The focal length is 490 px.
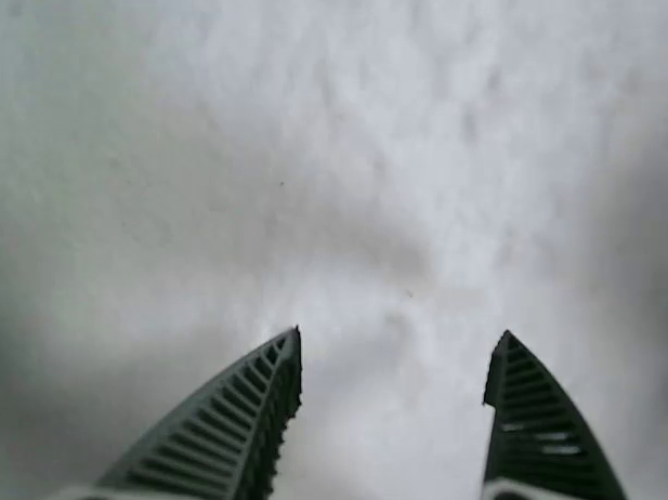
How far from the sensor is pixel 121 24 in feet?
0.449

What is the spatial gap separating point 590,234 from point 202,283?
0.115 m

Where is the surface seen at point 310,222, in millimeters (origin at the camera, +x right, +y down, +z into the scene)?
(-7, -8, 145)

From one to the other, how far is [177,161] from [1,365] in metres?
0.089

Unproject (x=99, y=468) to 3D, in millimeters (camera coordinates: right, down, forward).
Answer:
(-79, 73, 163)

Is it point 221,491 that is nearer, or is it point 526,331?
point 221,491

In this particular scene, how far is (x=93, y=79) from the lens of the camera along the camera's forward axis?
0.140 metres

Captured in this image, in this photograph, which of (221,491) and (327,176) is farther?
(327,176)

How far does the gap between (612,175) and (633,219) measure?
1.4 centimetres

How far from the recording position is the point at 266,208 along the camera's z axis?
144 millimetres

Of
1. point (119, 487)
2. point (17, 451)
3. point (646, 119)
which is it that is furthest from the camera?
point (17, 451)

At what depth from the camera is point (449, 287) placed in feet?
0.481

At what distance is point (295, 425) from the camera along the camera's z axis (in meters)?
0.157

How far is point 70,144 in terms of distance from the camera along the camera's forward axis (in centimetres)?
14.3

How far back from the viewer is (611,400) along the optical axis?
0.495ft

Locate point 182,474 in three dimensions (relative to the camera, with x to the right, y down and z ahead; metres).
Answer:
(-0.025, 0.037, 0.081)

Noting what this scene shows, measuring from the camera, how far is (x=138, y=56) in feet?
0.453

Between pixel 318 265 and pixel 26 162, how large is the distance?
92 millimetres

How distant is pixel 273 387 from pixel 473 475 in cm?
9.0

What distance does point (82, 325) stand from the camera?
0.154 metres

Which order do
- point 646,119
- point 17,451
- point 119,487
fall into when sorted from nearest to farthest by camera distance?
1. point 119,487
2. point 646,119
3. point 17,451

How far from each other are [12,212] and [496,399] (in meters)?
0.145

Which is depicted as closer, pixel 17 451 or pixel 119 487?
pixel 119 487
